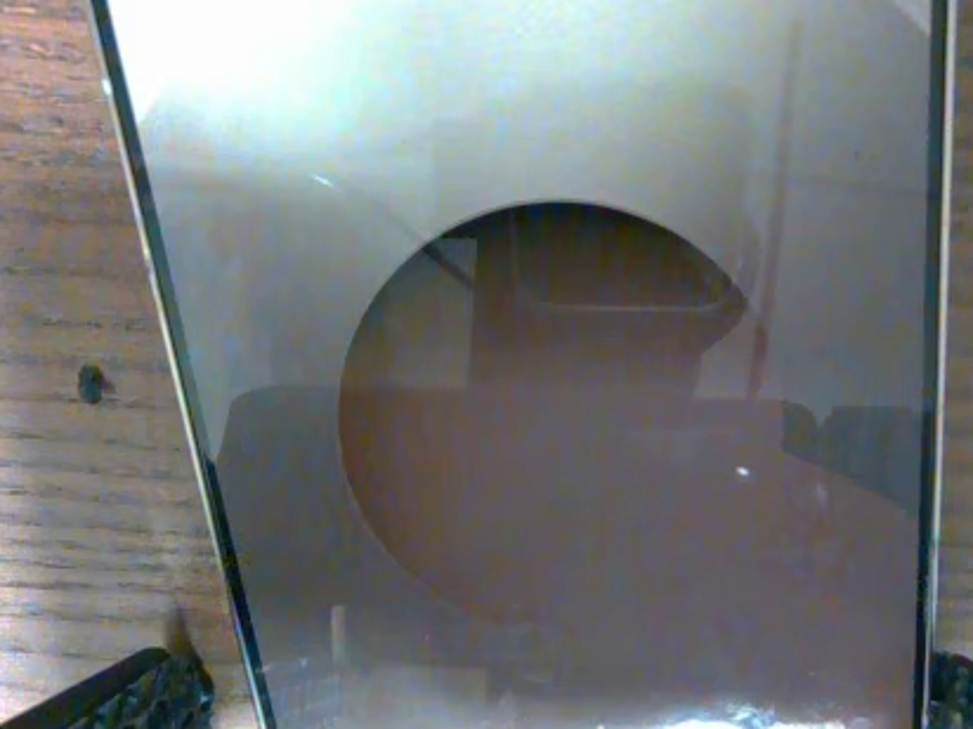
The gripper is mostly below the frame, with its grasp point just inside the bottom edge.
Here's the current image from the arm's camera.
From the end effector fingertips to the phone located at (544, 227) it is 6 cm.
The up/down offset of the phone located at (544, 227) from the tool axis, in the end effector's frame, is 6 cm up.
